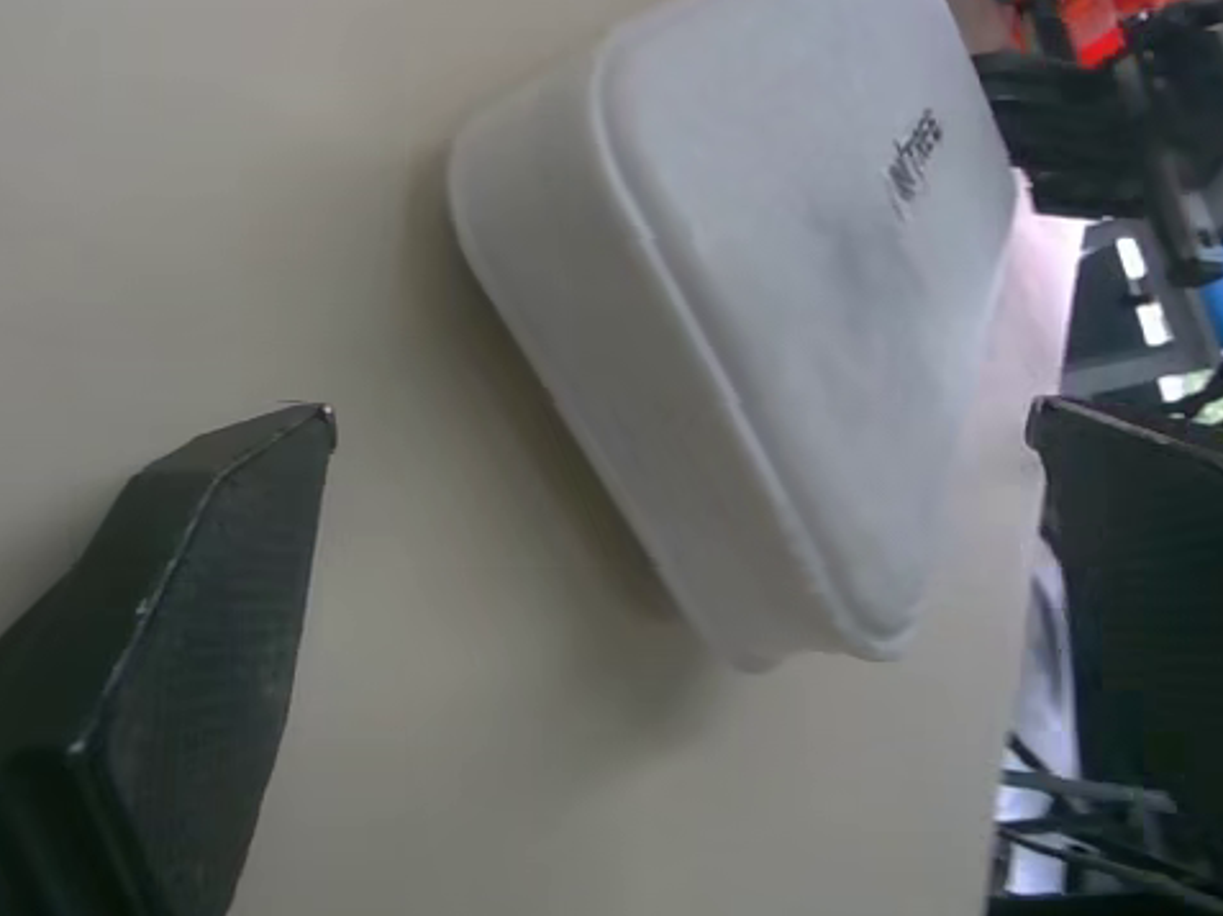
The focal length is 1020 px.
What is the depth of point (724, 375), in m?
0.105
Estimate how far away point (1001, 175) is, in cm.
22.5
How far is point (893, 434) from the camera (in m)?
0.130
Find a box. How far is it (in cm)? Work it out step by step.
Location: (775, 286)
Edge pixels: (652, 12), (925, 592)
Span in the image = sqrt((925 - 652)**2 + (592 - 12)**2) = 641 px
Actual span ~ 7.7 cm
Depth = focal length * actual span / span in the image = 1020 * 7.7 / 641 = 12.3 cm
